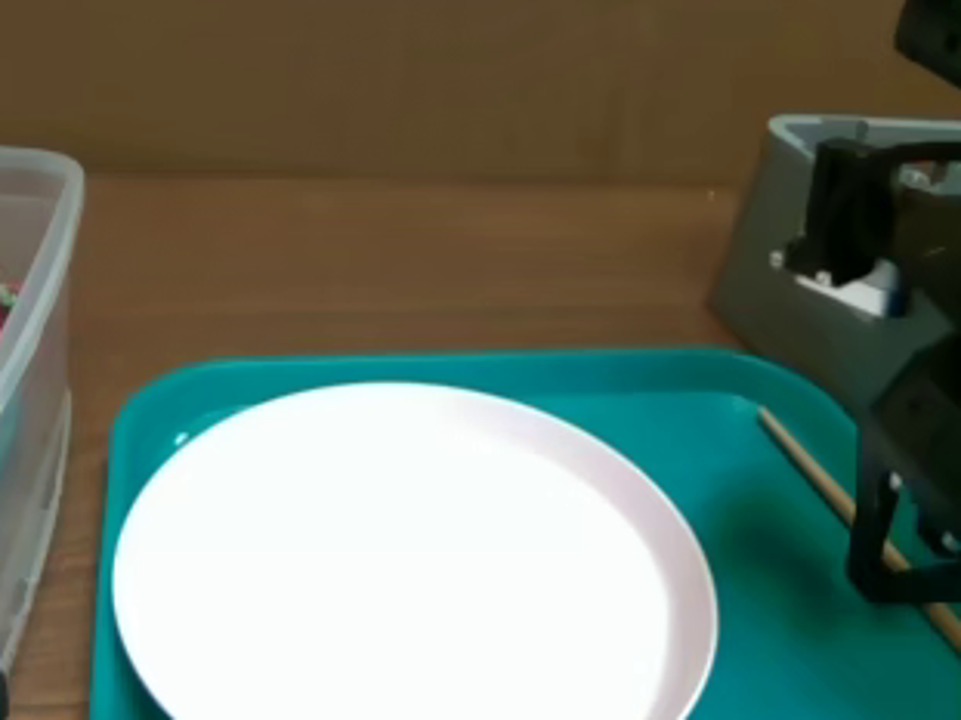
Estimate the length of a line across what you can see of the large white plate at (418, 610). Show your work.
True span ≈ 18.4 cm
Edge pixels: (115, 608), (715, 608)
Apparent span = 715 - 115 = 600 px
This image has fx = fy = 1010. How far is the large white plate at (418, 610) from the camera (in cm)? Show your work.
Distance from the camera = focal length · true span / apparent span = 1010 · 18.4 / 600 = 31.0 cm
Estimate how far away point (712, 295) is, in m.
0.559
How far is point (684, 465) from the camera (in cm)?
41.6
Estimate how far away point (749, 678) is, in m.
0.322
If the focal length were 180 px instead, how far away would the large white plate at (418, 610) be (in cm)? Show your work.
Distance from the camera = focal length · true span / apparent span = 180 · 18.4 / 600 = 5.5 cm
